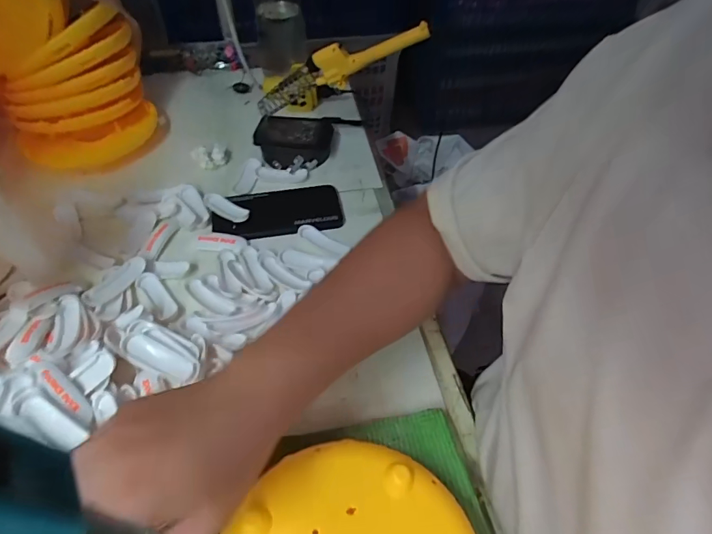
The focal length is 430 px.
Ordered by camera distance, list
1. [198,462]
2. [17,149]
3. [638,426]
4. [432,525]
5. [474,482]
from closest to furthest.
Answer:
[638,426] < [198,462] < [432,525] < [474,482] < [17,149]

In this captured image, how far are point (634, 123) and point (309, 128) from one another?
1.498 feet

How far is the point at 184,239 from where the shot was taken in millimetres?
518

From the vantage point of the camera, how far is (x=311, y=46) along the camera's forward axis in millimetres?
1315

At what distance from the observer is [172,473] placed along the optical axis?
0.748 ft

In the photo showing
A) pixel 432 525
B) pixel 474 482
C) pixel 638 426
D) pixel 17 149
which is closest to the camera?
pixel 638 426

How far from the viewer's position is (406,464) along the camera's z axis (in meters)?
0.319

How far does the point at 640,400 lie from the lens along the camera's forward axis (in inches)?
8.23

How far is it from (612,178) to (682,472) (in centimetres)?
14.7

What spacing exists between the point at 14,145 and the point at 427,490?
64.2cm

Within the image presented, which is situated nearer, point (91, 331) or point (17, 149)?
point (91, 331)

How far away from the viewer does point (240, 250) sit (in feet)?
1.648

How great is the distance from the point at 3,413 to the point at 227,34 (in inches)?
27.49

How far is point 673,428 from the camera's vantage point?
0.646ft

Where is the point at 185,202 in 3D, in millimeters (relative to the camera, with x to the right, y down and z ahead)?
(-218, -82, 555)

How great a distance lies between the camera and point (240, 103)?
2.391 feet

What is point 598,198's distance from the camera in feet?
0.790

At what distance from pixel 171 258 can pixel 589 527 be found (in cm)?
45.3

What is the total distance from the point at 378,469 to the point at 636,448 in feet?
0.552

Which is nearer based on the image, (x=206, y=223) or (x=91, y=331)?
(x=91, y=331)

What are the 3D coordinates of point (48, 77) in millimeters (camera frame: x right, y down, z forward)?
(-395, -243, 559)

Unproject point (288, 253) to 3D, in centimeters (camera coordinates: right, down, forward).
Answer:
(-7.8, -1.5, 49.7)
